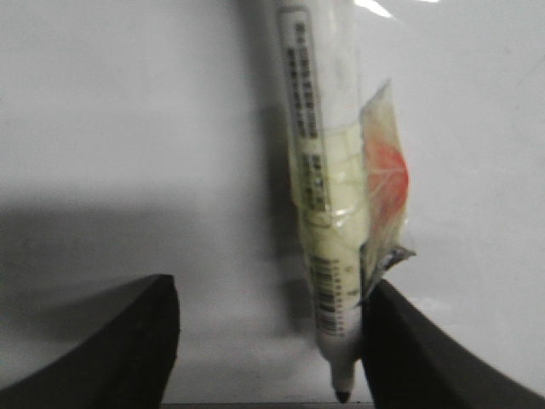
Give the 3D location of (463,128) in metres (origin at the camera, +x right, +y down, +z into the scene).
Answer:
(0.049, -0.015, 0.108)

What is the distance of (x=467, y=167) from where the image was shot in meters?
0.114

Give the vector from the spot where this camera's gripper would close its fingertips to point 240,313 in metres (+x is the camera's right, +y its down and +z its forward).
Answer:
(-0.010, 0.007, 0.019)

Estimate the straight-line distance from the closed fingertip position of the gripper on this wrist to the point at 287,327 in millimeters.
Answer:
27

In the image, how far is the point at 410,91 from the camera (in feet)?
0.337

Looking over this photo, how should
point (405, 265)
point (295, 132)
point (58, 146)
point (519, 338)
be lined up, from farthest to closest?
point (519, 338)
point (405, 265)
point (58, 146)
point (295, 132)

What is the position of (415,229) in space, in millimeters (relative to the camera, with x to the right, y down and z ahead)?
(41, 12, 123)

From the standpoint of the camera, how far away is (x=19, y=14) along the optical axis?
91 millimetres

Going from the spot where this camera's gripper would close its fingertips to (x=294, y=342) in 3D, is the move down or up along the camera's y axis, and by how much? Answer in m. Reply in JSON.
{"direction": "down", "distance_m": 0.020}

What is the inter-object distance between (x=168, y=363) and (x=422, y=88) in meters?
0.102

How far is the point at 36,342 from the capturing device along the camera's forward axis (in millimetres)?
134

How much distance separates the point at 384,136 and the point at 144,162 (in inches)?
2.38

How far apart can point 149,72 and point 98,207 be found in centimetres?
4.0

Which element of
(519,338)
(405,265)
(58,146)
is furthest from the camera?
(519,338)

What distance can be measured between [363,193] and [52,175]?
0.078 m

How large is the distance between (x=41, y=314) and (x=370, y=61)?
12.0cm

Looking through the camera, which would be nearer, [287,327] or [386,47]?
[386,47]

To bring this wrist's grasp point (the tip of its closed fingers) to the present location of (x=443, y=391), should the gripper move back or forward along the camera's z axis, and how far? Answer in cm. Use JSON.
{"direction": "back", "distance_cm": 3.5}

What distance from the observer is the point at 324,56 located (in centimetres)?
7.5

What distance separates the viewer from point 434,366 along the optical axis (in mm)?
84

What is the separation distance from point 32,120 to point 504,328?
0.158 m

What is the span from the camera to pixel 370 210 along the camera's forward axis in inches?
3.69

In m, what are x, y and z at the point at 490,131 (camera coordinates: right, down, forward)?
(0.056, -0.014, 0.109)

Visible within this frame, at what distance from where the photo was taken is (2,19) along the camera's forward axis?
0.300ft

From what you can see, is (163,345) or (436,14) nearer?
(436,14)

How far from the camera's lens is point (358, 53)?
0.097m

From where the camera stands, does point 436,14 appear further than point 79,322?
No
